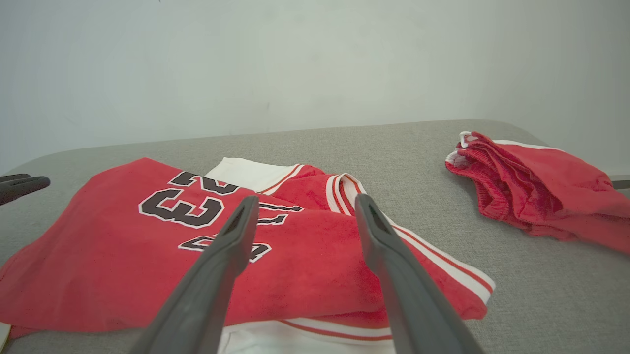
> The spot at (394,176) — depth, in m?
That's 0.291 metres.
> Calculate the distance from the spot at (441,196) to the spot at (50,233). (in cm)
Roughly 41.3 centimetres in a straight line.
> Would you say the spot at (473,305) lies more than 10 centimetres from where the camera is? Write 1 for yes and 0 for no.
1
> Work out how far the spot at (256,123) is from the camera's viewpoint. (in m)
Roughly 0.622 metres from the viewpoint.
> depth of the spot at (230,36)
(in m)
It's about 0.509 metres away.
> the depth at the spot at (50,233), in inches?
9.1 inches, roughly.
